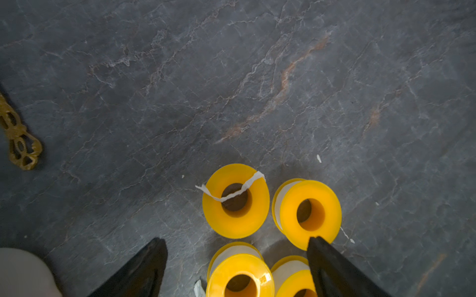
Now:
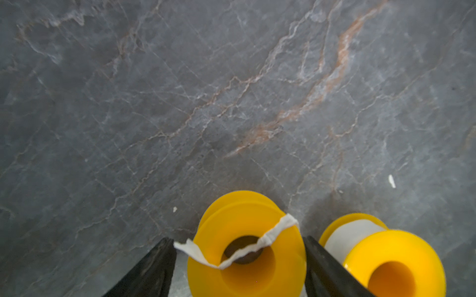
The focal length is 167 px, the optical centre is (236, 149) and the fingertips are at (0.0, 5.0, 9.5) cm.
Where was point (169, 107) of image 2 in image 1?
[180, 113]
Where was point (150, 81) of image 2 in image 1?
[168, 98]
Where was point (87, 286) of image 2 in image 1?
[125, 227]
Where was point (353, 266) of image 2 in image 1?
[288, 201]
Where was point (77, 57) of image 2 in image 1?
[125, 84]
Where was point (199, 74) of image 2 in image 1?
[198, 94]
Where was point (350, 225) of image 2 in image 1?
[290, 183]
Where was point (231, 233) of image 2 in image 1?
[226, 181]
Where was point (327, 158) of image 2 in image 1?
[278, 144]
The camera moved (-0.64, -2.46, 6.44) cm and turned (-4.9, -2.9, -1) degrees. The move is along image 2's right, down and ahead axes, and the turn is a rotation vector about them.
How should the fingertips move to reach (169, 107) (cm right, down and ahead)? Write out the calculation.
In image 1: (180, 113)
Lens distortion: small
Corrected for the turn = (180, 113) rotated by (4.9, 2.9, 1) degrees = (189, 98)
Shift in x = 189 - 169 = 20 px
Pixels from centre = 189 - 236 = -47 px
Depth = (focal length · move right - pixels from centre · move ahead) / shift = (167 · (-0.64) - (-47) · 6.44) / 20 = (-106.88 - (-302.68)) / 20 = 195.8 / 20 = 9.8 cm
Right of the camera = (x - centre x) · depth / focal length = (169 - 236) · 9.8 / 167 = -3.9 cm
Down from the camera = (y - centre y) · depth / focal length = (107 - 149) · 9.8 / 167 = -2.5 cm
Offset = (right, down, depth) - fingertips = (-3.9, -2.5, 9.8) - (0.0, 5.0, 9.5) = (-3.9, -7.5, 0.3) cm
Is that point where the fingertips would close? no
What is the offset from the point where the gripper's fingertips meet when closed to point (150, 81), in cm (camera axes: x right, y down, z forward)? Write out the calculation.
In image 1: (168, 98)
Lens distortion: small
Corrected for the turn = (168, 98) rotated by (4.9, 2.9, 1) degrees = (177, 82)
Shift in x = 177 - 150 = 27 px
Pixels from centre = 177 - 236 = -59 px
Depth = (focal length · move right - pixels from centre · move ahead) / shift = (167 · (-0.64) - (-59) · 6.44) / 27 = (-106.88 - (-379.96)) / 27 = 273.08 / 27 = 10.1 cm
Right of the camera ≈ -5.2 cm
Down from the camera ≈ -3.9 cm
Offset = (right, down, depth) - fingertips = (-5.2, -3.9, 10.1) - (0.0, 5.0, 9.5) = (-5.2, -8.9, 0.6) cm
Is that point where the fingertips would close? no
